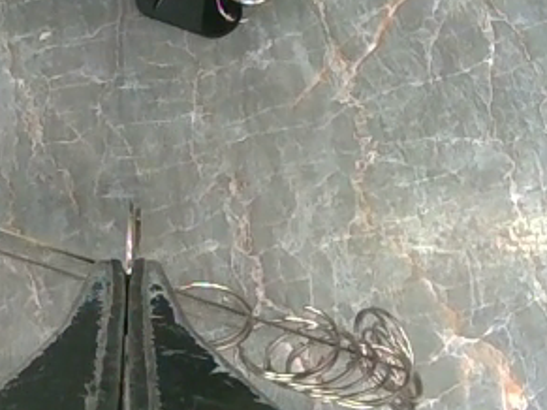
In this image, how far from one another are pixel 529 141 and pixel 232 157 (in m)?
0.111

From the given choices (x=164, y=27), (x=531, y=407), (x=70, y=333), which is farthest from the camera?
(x=164, y=27)

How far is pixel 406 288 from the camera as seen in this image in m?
0.310

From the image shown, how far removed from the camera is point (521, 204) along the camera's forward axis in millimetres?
317

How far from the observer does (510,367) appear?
30.2 cm

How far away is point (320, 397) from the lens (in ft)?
0.987

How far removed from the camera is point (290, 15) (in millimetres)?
340

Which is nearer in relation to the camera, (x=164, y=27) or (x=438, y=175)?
(x=438, y=175)

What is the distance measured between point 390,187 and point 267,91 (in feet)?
0.202

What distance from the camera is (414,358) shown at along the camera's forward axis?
304mm

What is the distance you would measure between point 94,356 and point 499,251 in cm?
23.7

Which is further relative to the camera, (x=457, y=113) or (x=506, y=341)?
(x=457, y=113)

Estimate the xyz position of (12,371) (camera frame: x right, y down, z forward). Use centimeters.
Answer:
(-10.2, 6.5, 30.6)

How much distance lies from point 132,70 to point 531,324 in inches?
7.12

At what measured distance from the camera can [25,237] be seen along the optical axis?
32.0 cm

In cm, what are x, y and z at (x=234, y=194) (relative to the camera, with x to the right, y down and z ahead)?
(-1.7, -0.4, 32.2)

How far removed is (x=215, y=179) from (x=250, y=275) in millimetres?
41

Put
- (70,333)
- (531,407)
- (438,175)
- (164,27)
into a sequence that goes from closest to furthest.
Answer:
1. (70,333)
2. (531,407)
3. (438,175)
4. (164,27)

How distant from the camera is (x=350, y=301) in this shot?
1.015ft

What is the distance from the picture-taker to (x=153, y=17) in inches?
13.50

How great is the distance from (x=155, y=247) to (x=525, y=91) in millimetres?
154

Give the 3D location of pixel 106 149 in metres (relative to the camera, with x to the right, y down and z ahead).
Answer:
(-0.069, -0.023, 0.328)
